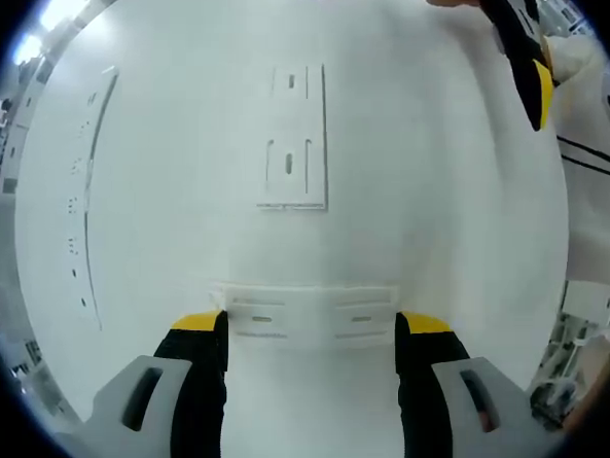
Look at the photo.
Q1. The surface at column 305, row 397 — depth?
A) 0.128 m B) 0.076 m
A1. A

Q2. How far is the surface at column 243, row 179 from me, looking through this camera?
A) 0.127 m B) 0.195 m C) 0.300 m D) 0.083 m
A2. A

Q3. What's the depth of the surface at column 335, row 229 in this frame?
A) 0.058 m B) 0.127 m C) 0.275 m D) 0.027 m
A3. B

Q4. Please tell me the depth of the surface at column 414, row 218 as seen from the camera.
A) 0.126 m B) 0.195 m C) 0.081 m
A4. A

